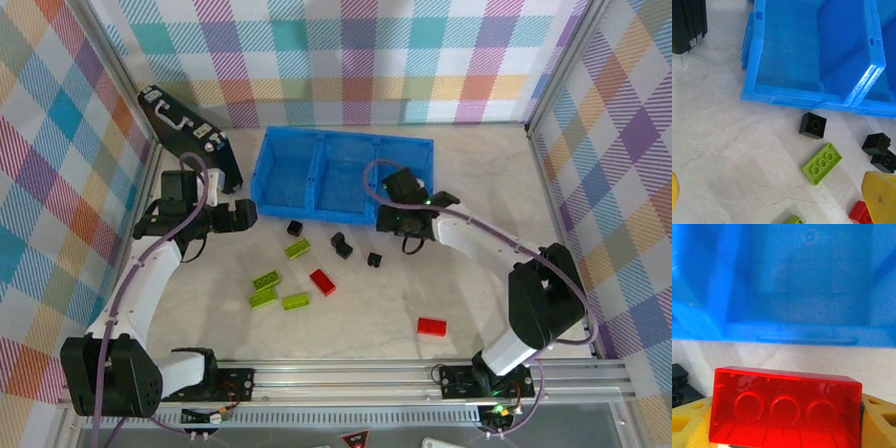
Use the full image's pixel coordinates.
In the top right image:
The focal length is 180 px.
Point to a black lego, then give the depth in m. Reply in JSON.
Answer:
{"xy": [812, 126], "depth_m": 0.278}

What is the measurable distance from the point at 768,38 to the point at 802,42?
65mm

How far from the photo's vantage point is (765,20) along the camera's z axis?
322mm

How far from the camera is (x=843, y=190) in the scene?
11.63 inches

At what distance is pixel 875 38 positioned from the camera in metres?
0.238

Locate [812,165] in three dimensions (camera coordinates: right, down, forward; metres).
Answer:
(0.042, 0.081, 0.278)

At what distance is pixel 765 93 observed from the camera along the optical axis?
231 mm

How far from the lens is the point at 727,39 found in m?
0.291

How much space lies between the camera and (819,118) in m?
0.286

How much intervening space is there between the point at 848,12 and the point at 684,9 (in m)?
0.223

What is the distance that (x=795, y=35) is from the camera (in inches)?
13.21

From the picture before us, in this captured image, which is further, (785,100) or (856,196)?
(856,196)

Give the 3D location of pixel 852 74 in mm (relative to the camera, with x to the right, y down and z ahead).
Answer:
(92, -50, 257)

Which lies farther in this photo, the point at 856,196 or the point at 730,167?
the point at 856,196

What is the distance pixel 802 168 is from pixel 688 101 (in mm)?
189

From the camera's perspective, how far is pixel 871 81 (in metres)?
0.244

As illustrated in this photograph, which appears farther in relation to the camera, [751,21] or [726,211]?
[726,211]

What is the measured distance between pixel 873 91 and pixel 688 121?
1.095 feet
